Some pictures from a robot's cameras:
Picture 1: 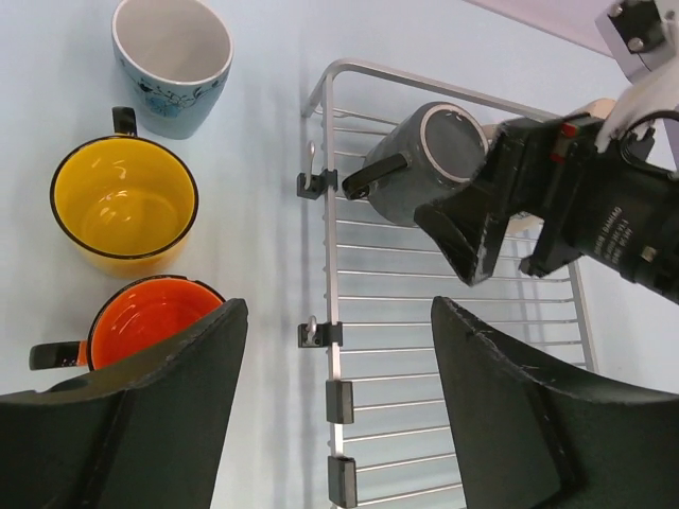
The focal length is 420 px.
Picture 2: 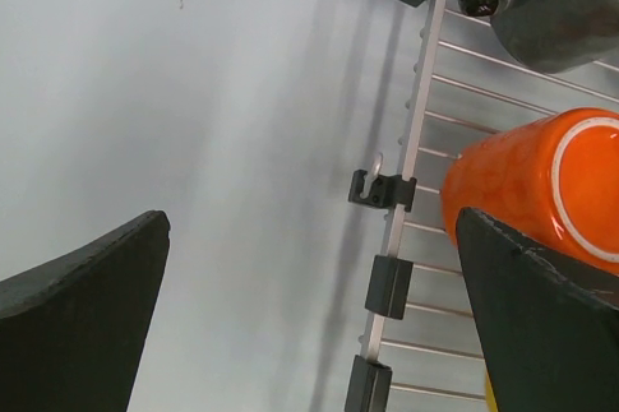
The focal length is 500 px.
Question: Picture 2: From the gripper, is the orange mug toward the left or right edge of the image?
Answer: Right

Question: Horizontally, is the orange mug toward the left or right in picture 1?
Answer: Left

